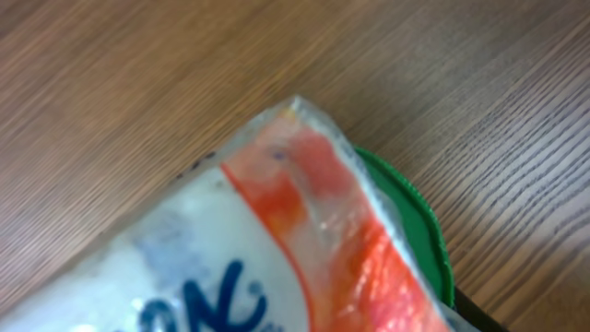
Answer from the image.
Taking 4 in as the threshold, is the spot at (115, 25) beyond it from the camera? yes
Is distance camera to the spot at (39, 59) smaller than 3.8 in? no
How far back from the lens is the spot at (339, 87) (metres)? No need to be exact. About 0.23 m.
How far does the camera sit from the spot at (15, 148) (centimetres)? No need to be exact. About 21 cm.
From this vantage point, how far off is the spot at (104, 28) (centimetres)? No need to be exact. It's about 21 cm away.
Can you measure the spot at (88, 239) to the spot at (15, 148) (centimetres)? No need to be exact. Looks like 8 cm.
